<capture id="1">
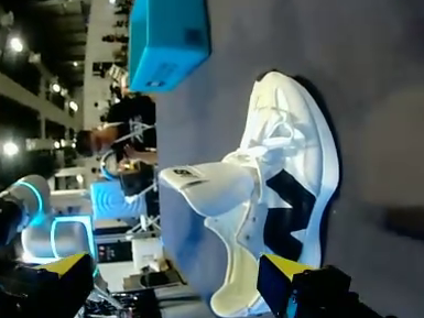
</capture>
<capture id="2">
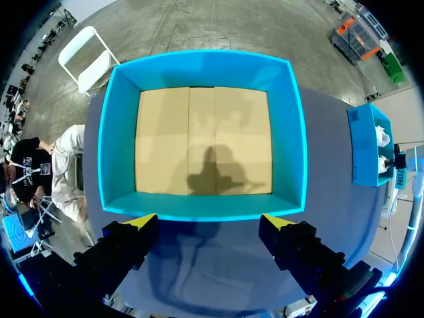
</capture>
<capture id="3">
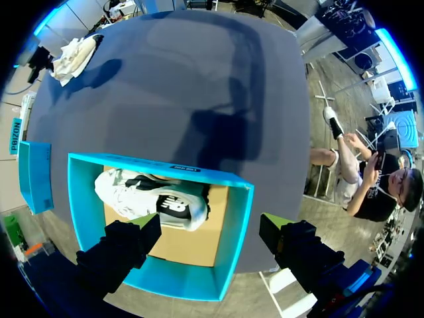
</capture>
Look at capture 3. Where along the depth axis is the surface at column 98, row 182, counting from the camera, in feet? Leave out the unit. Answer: 0.8
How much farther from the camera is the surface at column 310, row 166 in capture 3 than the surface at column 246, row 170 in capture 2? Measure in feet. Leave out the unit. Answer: 2.8
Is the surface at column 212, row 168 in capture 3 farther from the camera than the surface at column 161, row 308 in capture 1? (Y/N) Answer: N
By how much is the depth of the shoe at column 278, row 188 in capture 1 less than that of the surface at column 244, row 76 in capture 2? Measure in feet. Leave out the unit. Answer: 0.2
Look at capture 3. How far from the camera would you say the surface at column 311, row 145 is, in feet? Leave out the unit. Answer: 3.8
